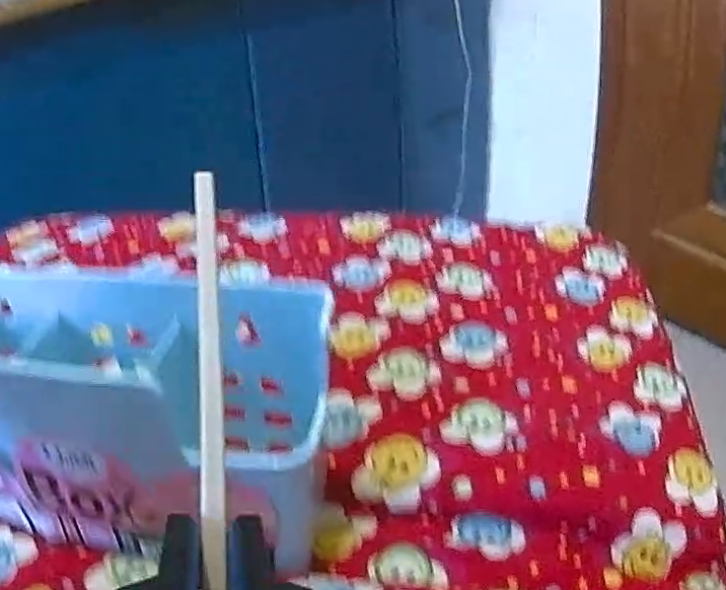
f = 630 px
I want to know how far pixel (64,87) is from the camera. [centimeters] 69.8
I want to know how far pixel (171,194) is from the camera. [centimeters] 89.0
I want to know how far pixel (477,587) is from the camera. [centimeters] 24.0
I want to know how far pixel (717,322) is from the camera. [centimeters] 130.8
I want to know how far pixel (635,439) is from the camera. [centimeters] 30.6
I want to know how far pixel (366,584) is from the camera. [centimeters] 24.1
